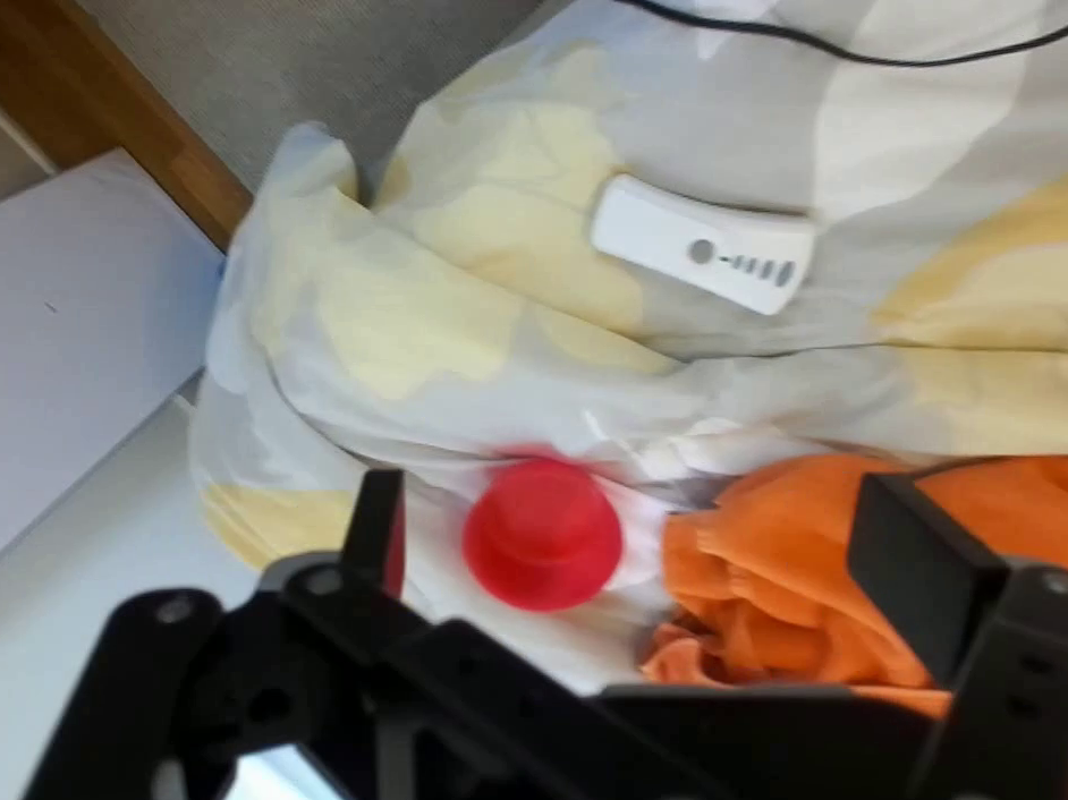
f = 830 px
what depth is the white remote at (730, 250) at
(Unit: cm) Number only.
50.6

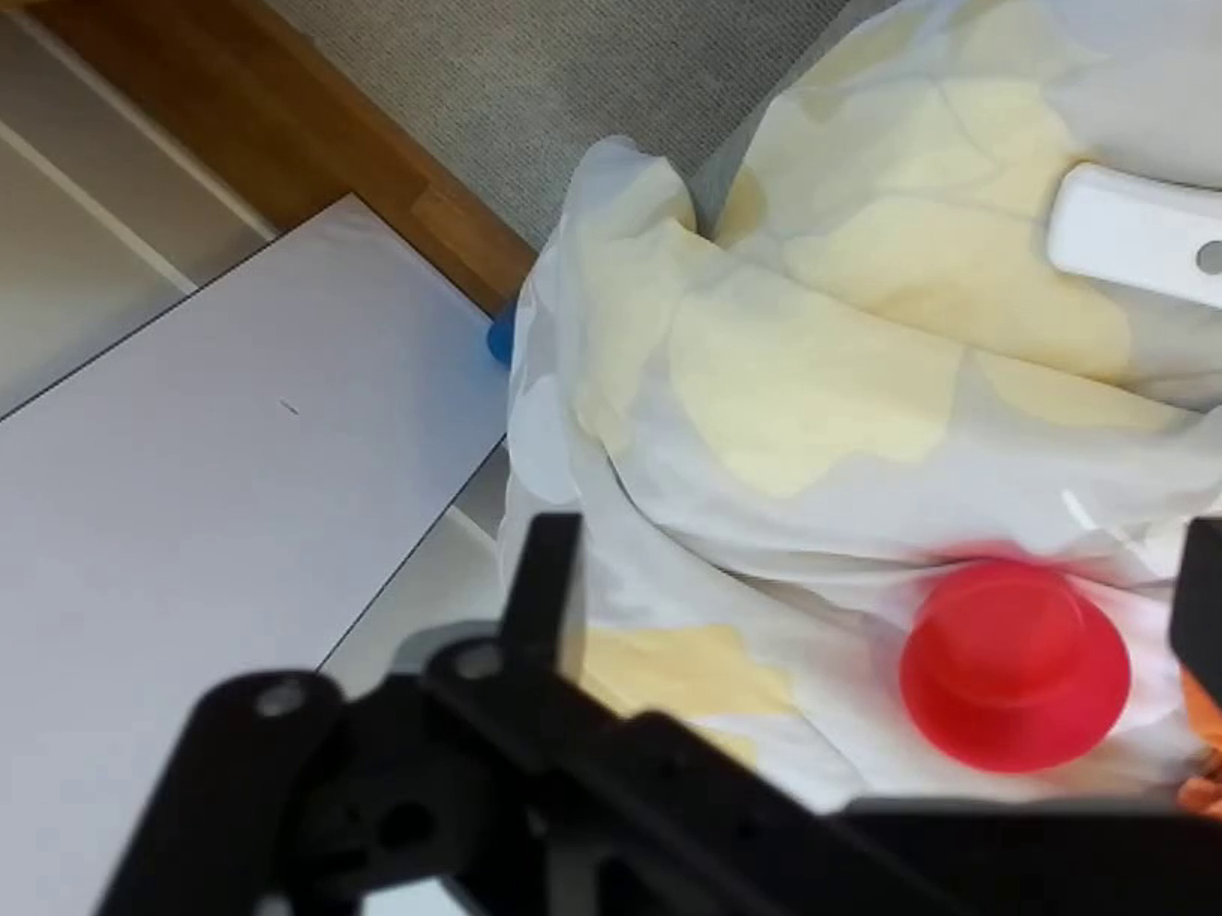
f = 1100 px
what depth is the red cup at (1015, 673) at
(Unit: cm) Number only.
61.3

